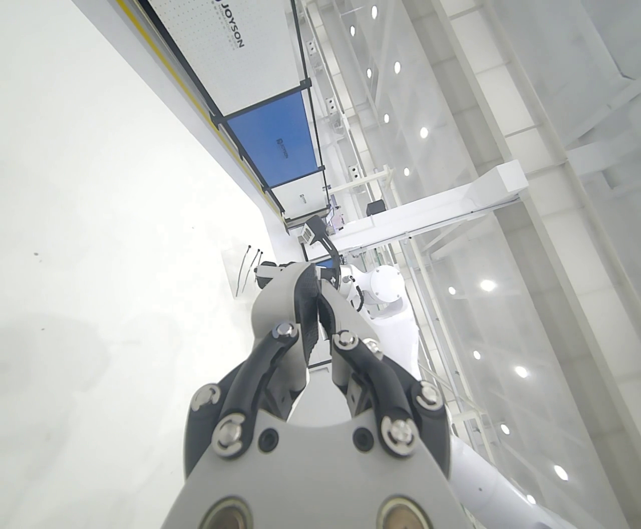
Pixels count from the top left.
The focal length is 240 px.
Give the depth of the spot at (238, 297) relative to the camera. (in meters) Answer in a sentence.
From where the picture was taken, the spot at (238, 297) is about 0.413 meters away.
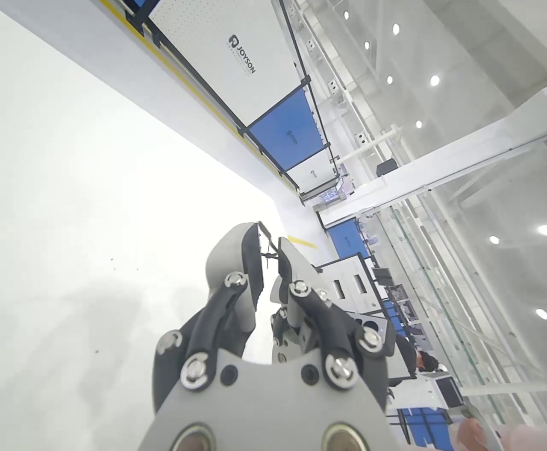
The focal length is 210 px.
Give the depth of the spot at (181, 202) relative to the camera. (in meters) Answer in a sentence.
From where the picture was taken, the spot at (181, 202) is about 0.344 meters away.
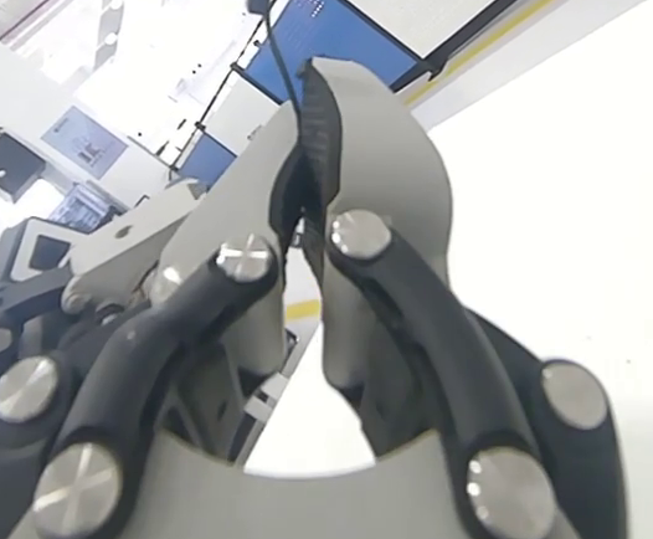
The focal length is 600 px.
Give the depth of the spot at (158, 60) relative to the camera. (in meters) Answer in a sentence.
From where the picture was taken, the spot at (158, 60) is about 8.790 meters away.
